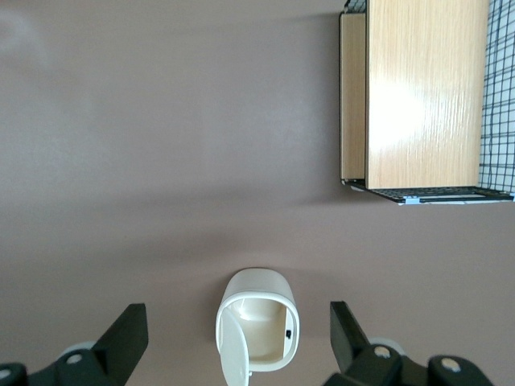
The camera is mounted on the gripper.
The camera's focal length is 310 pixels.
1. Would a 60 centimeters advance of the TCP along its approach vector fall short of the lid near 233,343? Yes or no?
no
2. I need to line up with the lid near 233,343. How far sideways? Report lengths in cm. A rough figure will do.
3 centimeters to the left.
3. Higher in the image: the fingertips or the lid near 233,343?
The fingertips.
